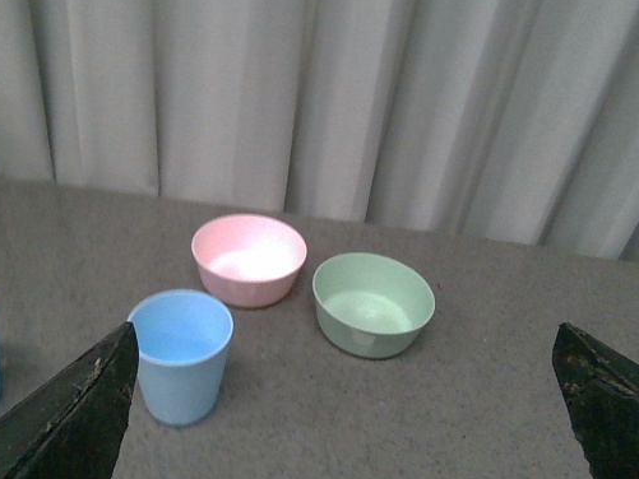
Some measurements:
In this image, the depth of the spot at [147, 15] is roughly 55 centimetres.
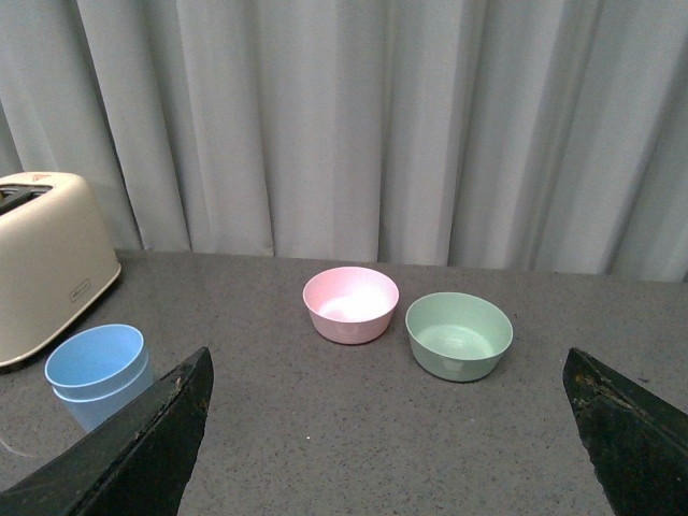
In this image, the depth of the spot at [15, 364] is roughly 50 centimetres.
